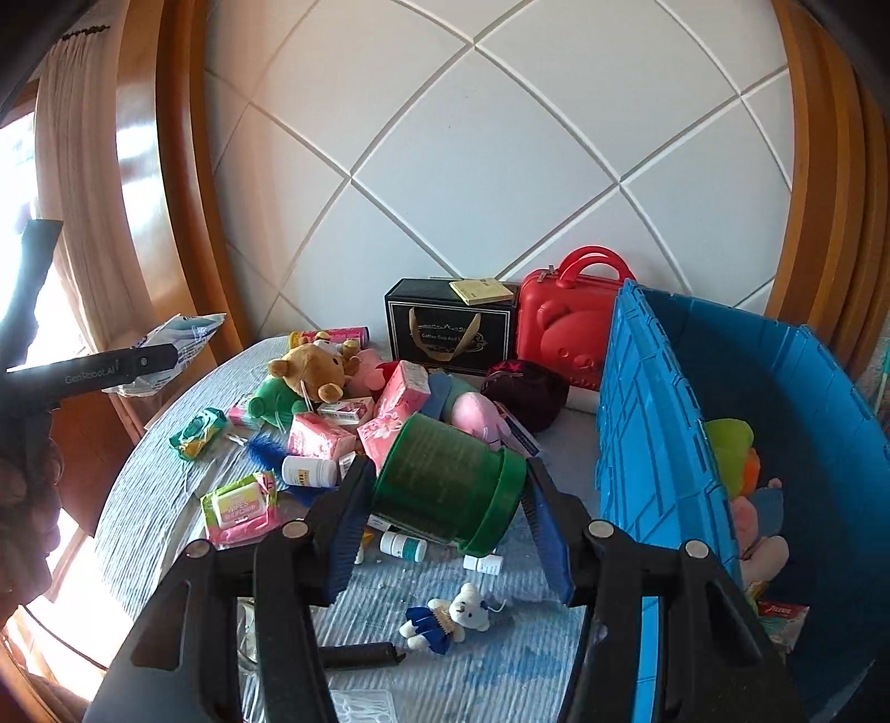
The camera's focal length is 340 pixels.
What's the minimum gripper opening that fits around the green canister? I need it in centimetres. 4.4 centimetres
Which would the camera see as farther away: the pink plush seen at (474, 415) or the green canister? the pink plush
